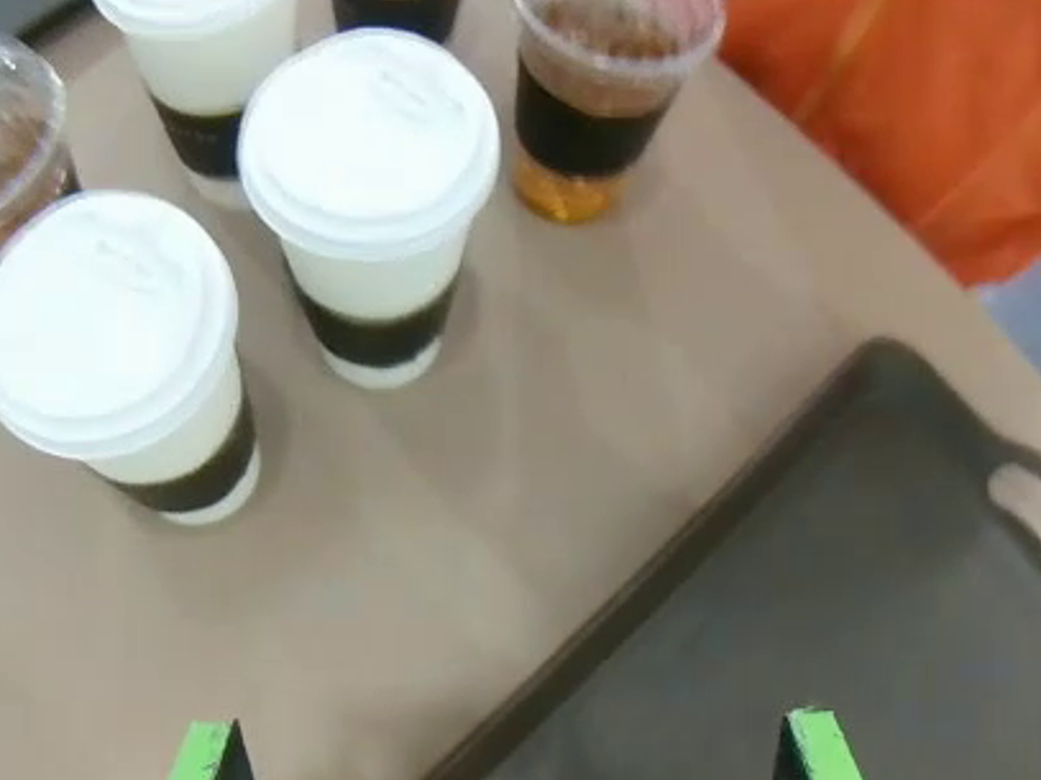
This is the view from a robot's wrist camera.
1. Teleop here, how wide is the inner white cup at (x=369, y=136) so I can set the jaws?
0.079 m
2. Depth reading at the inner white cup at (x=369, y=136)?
0.291 m
